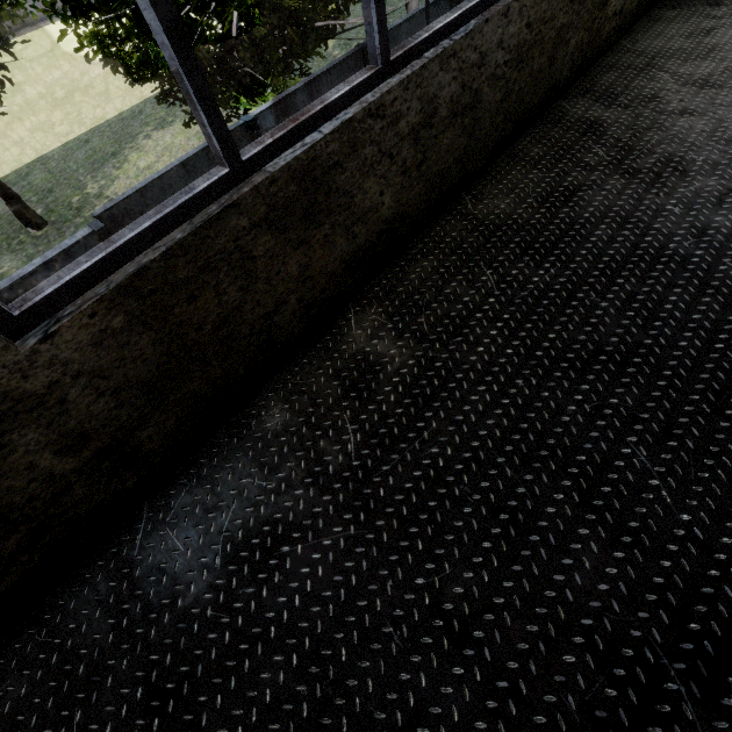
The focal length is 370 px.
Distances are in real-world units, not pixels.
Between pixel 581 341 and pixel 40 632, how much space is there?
273 cm

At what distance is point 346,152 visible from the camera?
1.71 m

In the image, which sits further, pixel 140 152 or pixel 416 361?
pixel 140 152

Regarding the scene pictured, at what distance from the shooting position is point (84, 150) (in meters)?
16.8

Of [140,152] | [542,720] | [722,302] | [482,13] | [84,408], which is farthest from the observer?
[140,152]

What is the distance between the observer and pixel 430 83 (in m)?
1.91

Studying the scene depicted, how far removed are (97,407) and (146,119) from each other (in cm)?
2229

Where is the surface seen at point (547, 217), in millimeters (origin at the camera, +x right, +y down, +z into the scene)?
(1167, -950, 2388)

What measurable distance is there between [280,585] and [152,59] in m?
9.98

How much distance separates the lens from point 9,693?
1435 millimetres

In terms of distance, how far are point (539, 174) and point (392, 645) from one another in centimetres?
293

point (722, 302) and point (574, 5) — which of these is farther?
point (574, 5)

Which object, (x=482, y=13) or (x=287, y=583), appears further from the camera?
(x=482, y=13)

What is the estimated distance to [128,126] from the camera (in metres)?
17.6

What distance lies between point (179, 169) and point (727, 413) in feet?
21.8

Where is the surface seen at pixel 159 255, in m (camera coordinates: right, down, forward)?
(-0.72, -0.39, 1.29)

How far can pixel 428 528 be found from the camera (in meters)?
1.50

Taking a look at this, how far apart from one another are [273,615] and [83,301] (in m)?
1.32

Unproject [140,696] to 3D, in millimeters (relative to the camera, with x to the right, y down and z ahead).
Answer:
(-824, 1206, 1356)

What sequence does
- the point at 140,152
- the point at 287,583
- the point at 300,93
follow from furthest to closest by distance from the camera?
1. the point at 140,152
2. the point at 300,93
3. the point at 287,583

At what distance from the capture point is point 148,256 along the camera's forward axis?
130 cm

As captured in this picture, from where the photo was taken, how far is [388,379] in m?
1.92

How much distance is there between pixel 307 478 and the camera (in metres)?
1.71
